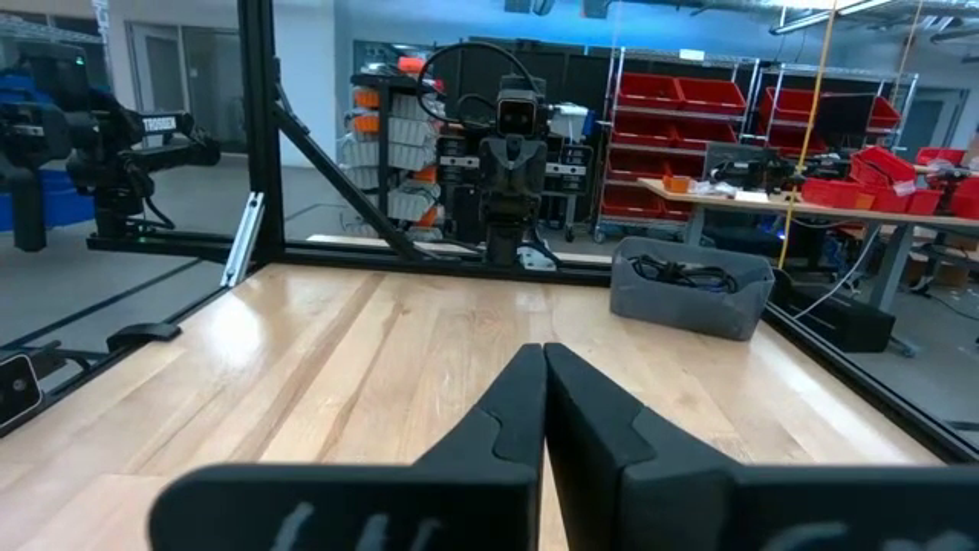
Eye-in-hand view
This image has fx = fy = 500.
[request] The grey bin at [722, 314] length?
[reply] 17.6 cm
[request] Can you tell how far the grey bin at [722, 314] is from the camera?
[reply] 58.3 cm
